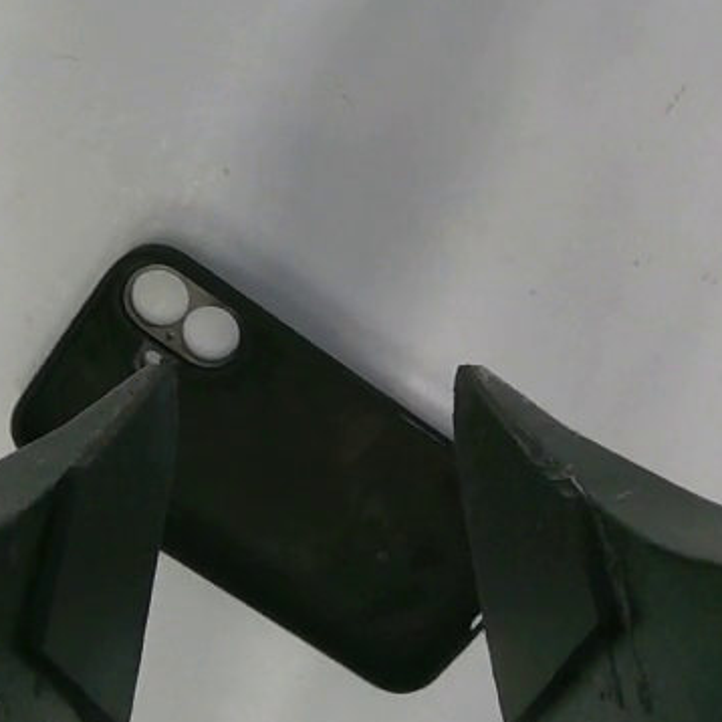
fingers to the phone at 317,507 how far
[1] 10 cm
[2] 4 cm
1
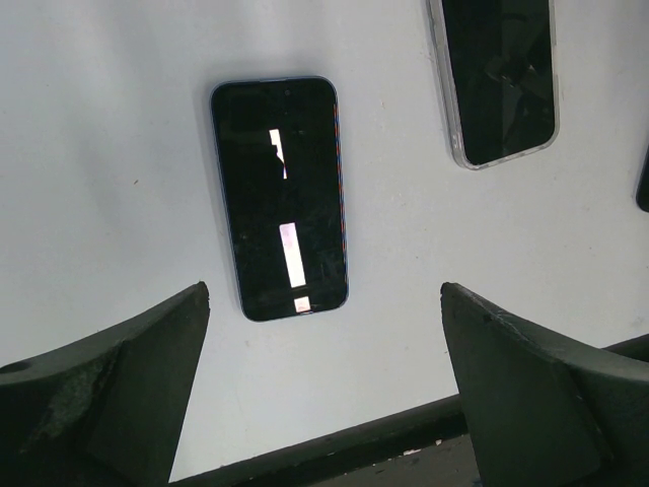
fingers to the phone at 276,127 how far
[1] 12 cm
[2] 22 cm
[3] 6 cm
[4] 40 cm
1
